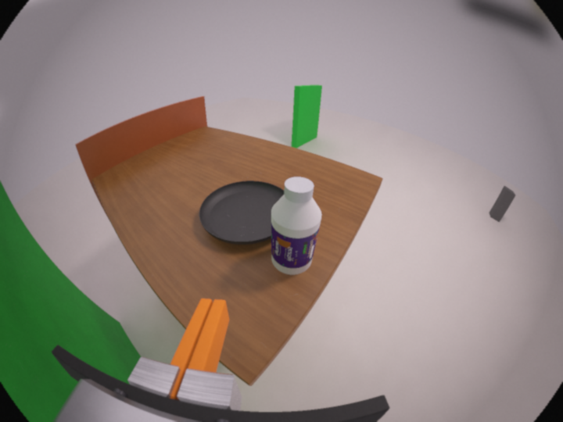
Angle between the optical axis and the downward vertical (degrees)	50
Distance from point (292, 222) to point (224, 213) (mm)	177
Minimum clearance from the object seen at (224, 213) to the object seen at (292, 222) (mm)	8
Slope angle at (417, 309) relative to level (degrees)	0
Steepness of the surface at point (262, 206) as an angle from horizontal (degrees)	0
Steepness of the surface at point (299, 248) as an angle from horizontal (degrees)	90
